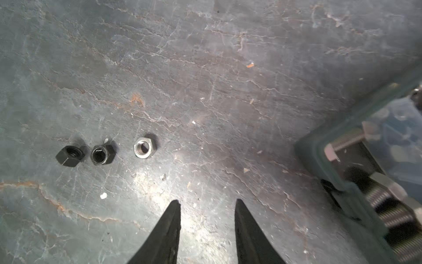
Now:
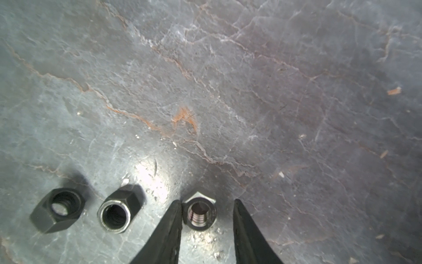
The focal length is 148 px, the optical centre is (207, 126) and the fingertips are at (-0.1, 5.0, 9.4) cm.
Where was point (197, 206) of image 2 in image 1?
[143, 146]
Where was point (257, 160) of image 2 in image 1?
[178, 116]
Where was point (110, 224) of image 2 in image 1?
[96, 159]
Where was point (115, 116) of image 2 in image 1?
[99, 104]
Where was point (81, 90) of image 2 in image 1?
[81, 93]
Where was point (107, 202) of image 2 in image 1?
[95, 147]
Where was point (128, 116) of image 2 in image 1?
[106, 102]
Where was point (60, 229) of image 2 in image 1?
[71, 166]
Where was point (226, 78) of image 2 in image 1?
[156, 74]
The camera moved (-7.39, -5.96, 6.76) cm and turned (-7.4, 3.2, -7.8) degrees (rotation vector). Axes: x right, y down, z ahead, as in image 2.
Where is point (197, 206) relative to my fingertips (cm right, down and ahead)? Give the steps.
Same point in image 1: (143, 146)
Lens distortion: small
Without the rotation = (143, 146) rotated by (7.4, -3.2, 7.8) degrees = (132, 117)
Parallax in y = 117 - 206 = -89 px
Pixels from centre = 117 - 126 = -9 px
Depth = (focal length * move down - pixels from centre * move ahead) / parallax = (148 * (-5.96) - (-9) * 6.76) / (-89) = (-882.08 - (-60.84)) / (-89) = -821.24 / (-89) = 9.2 cm
Right of the camera: about -0.7 cm
Down from the camera: about 4.7 cm
From the fingertips = (right, down, depth) - fingertips = (-0.7, 4.7, 9.2) - (-0.1, 5.0, 9.4) = (-0.6, -0.3, -0.2) cm
Is that point where the fingertips would close? yes
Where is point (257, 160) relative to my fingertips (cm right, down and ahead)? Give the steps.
Same point in image 1: (178, 116)
Lens distortion: small
Without the rotation = (178, 116) rotated by (7.4, -3.2, 7.8) degrees = (172, 92)
Parallax in x = 172 - 257 = -85 px
Pixels from centre = 172 - 207 = -35 px
Depth = (focal length * move right - pixels from centre * move ahead) / parallax = (148 * (-7.39) - (-35) * 6.76) / (-85) = (-1093.72 - (-236.6)) / (-85) = -857.12 / (-85) = 10.1 cm
Right of the camera = (x - centre x) * depth / focal length = (257 - 207) * 10.1 / 148 = 3.4 cm
Down from the camera = (y - centre y) * depth / focal length = (160 - 126) * 10.1 / 148 = 2.3 cm
From the fingertips = (right, down, depth) - fingertips = (3.4, 2.3, 10.1) - (-0.1, 5.0, 9.4) = (3.5, -2.7, 0.7) cm
Is that point where the fingertips would close? no
